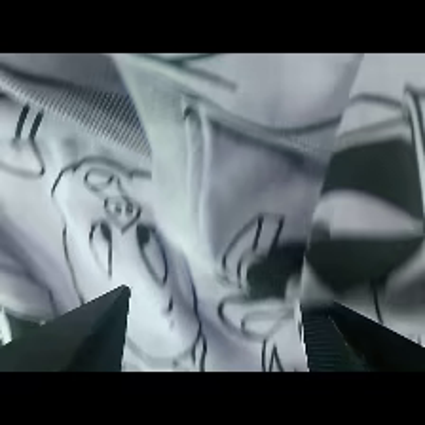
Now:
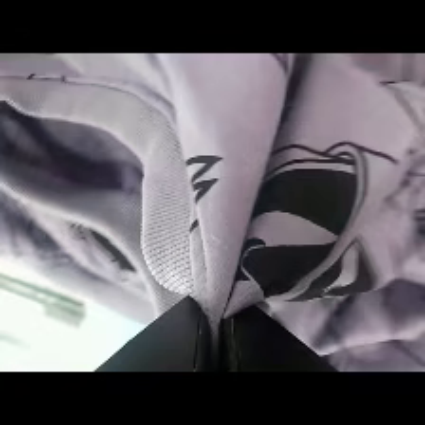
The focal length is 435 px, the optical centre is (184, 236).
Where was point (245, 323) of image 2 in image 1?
on the gripper
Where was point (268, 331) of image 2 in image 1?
on the gripper
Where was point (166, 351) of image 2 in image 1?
on the gripper
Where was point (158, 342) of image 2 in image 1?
on the gripper
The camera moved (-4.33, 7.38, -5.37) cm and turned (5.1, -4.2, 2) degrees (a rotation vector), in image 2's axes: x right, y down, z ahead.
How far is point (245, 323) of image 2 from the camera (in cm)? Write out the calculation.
Match in image 1: it moves with the camera, so can't triangulate
Estimated depth ~ 12.7 cm
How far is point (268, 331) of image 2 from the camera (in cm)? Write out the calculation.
Match in image 1: it moves with the camera, so can't triangulate
Estimated depth ~ 12.2 cm
